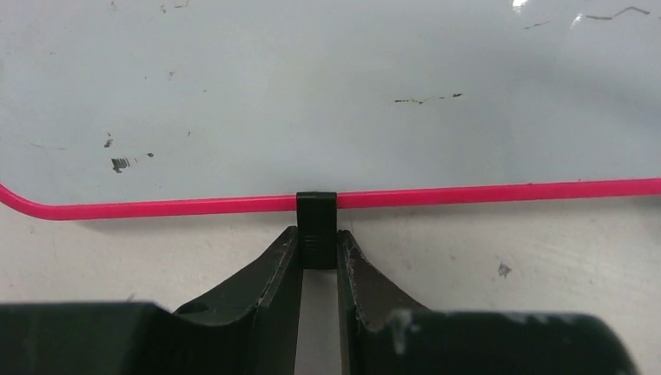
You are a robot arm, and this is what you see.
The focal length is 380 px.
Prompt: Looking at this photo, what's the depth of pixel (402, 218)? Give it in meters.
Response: 0.154 m.

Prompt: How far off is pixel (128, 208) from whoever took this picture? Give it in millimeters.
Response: 162 mm.

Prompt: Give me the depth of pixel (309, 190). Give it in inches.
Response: 6.3 in.

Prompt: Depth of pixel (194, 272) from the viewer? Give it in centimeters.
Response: 15.8 cm.

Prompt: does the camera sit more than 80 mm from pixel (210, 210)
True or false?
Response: True.

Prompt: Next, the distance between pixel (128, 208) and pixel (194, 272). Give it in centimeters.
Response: 4.1 cm.

